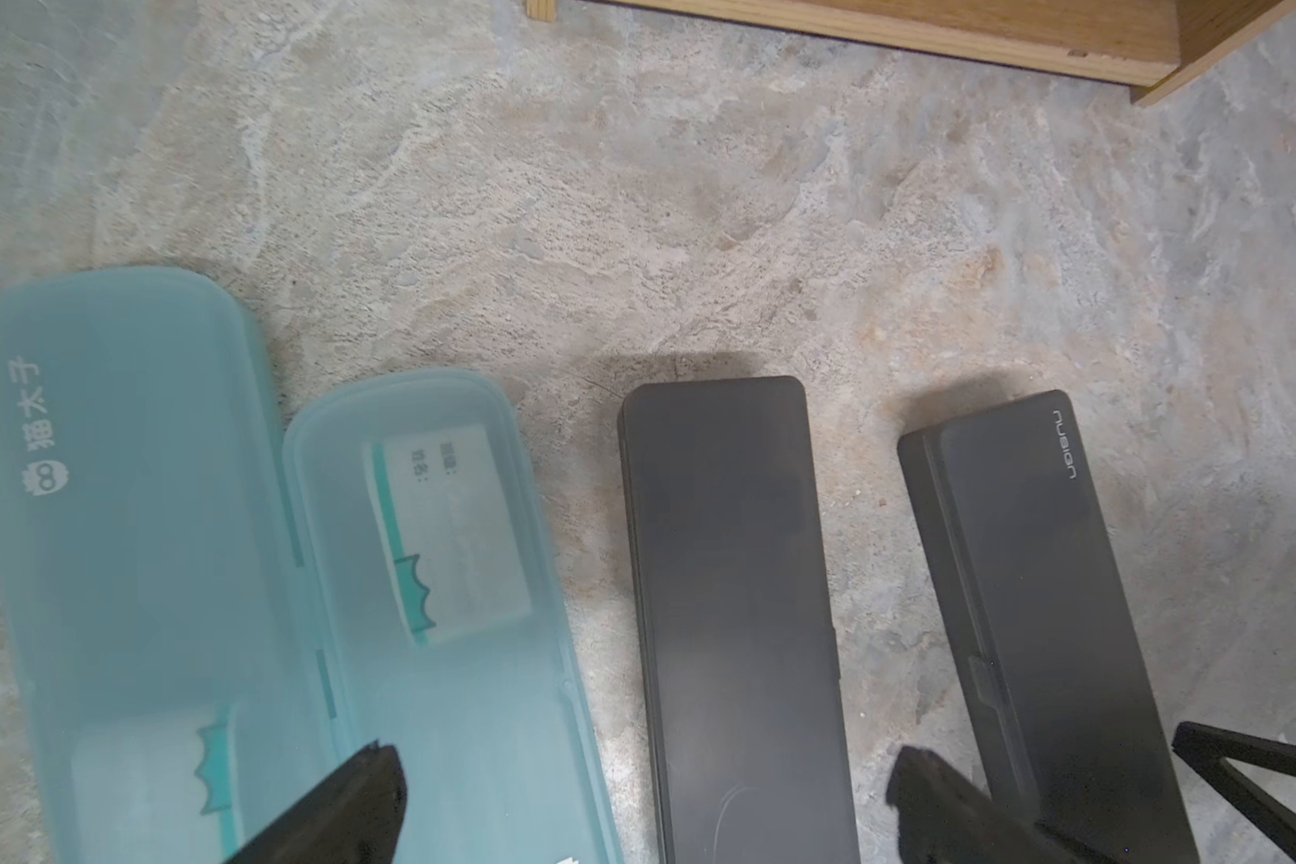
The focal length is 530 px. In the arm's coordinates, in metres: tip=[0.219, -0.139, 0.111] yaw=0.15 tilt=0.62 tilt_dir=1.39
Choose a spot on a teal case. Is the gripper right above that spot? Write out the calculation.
Teal case: pixel (270, 599)
Going straight down, the gripper lands at: (586, 643)
Offset right in the image: about -0.097 m
Offset up in the image: about 0.020 m
Image right, in the arm's axes = (cos(yaw), sin(yaw)) = (cos(0.15), sin(0.15)) = (0.989, 0.149)
Image up, in the arm's axes = (-sin(yaw), cos(yaw)) = (-0.149, 0.989)
Move = offset right * image right + offset up * image up = -0.097 * (0.989, 0.149) + 0.020 * (-0.149, 0.989) = (-0.099, 0.005) m
Goal = tip + move = (0.219, -0.139) + (-0.099, 0.005) = (0.120, -0.134) m
Distance to move = sqrt((-0.099)^2 + 0.005^2) = 0.099 m
Lined up (within 0.02 m)? 0.099 >= 0.02, so no
